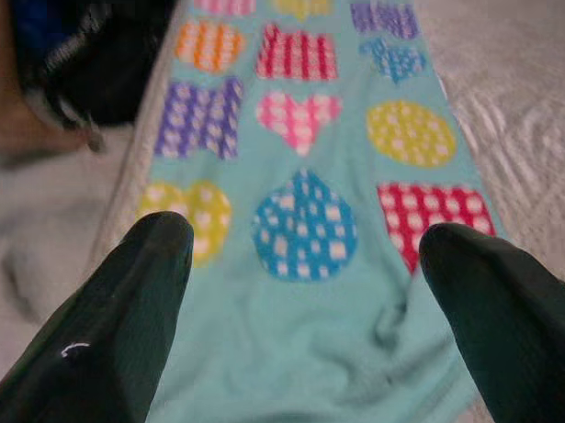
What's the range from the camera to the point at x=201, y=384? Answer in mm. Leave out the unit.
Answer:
299
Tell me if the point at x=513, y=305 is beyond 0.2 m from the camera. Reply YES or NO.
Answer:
NO.
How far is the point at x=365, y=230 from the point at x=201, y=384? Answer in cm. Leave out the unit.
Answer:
23.1
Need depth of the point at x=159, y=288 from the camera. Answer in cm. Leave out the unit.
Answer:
7.7
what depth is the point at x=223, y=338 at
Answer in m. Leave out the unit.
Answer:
0.320
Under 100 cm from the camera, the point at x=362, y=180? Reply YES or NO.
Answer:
YES.
